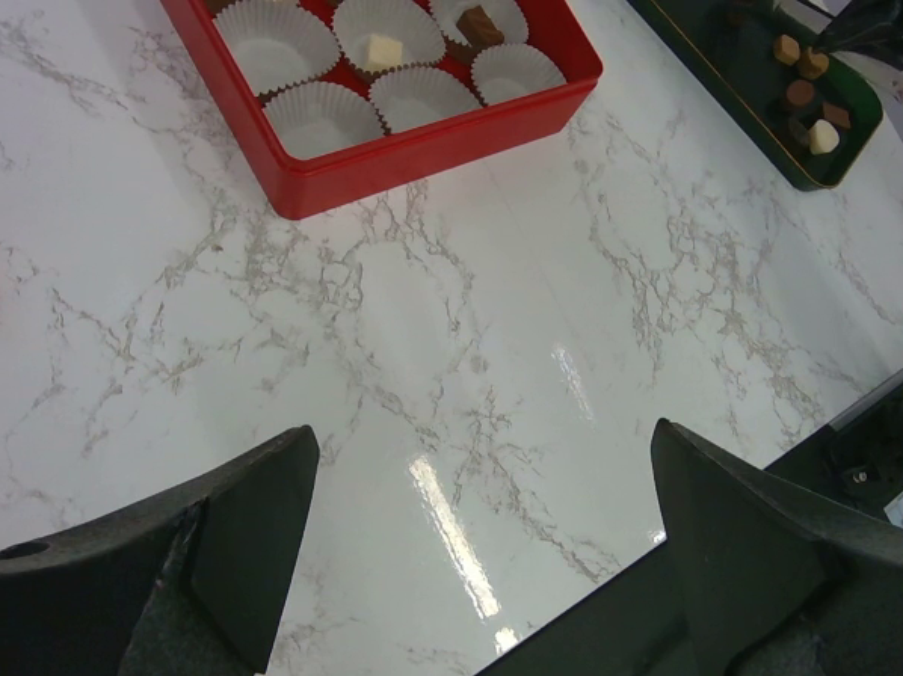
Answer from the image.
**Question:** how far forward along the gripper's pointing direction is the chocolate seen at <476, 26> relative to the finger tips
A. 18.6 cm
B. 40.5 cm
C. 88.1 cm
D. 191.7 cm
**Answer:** B

